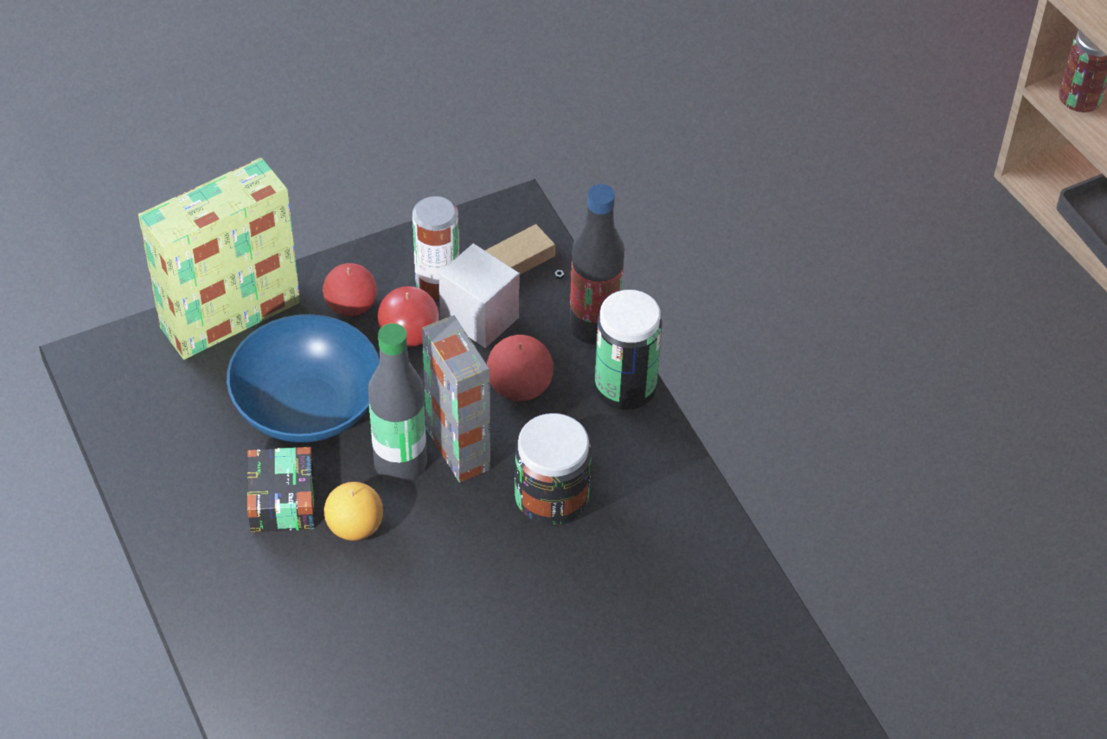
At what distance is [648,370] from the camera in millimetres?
2530

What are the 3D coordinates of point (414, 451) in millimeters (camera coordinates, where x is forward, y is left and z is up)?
(2478, 154, -91)

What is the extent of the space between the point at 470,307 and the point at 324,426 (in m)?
0.219

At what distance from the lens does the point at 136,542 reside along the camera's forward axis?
96.84 inches

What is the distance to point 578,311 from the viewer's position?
2.607 m

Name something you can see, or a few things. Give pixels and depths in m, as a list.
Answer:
- box (524, 249): 2.701 m
- bowl (303, 377): 2.599 m

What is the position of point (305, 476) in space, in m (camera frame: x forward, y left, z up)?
(2.462, 0.274, -0.118)

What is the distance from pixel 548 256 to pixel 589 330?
0.139 metres

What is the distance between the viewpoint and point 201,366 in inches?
102.80

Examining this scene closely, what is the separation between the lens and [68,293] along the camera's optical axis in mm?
3707

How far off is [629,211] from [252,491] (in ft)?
4.997

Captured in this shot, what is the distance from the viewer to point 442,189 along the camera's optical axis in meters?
3.866

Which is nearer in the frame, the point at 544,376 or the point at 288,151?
the point at 544,376

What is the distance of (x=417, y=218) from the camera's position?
101.63 inches

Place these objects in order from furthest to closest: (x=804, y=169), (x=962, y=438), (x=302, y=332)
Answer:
(x=804, y=169)
(x=962, y=438)
(x=302, y=332)

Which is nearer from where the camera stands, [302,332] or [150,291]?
[302,332]

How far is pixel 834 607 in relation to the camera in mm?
3360

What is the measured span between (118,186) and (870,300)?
1.305 meters
